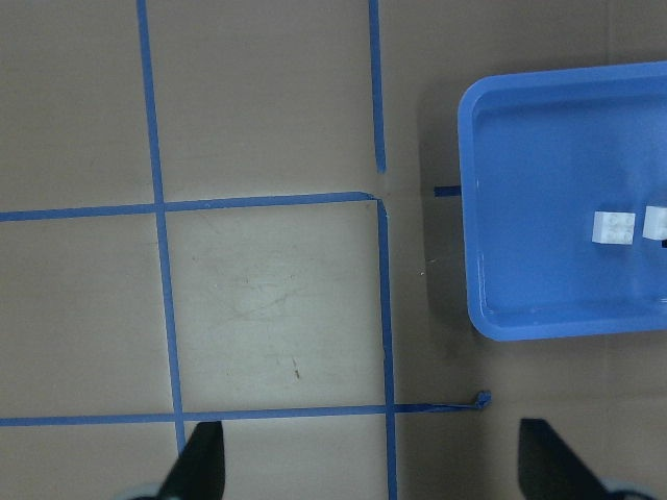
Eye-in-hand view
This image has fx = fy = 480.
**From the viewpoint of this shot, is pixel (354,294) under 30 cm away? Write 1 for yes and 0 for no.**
0

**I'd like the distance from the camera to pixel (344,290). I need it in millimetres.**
approximately 529 mm

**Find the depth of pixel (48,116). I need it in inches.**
approximately 20.4 in

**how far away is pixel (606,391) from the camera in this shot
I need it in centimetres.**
approximately 53.3 cm

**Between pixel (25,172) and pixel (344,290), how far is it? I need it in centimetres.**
approximately 37.0 cm

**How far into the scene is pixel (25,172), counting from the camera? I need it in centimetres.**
approximately 52.4 cm

